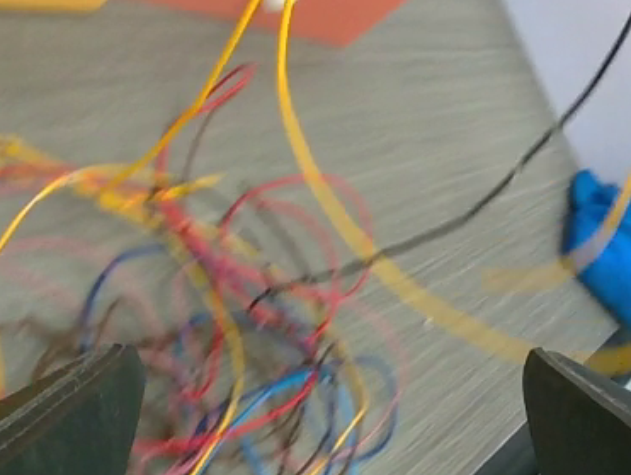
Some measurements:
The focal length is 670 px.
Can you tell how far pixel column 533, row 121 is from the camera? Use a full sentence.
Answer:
The camera sees pixel column 533, row 121 at a depth of 654 millimetres.
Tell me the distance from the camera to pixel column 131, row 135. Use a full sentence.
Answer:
The z-distance from the camera to pixel column 131, row 135 is 329 millimetres.
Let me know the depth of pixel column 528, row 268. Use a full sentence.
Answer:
Pixel column 528, row 268 has a depth from the camera of 540 millimetres.
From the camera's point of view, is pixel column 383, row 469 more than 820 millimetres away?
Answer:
No
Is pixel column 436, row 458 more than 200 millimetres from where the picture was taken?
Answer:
Yes
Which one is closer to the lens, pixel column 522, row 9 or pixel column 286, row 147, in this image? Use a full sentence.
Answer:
Of pixel column 522, row 9 and pixel column 286, row 147, the lower depth value goes to pixel column 286, row 147.
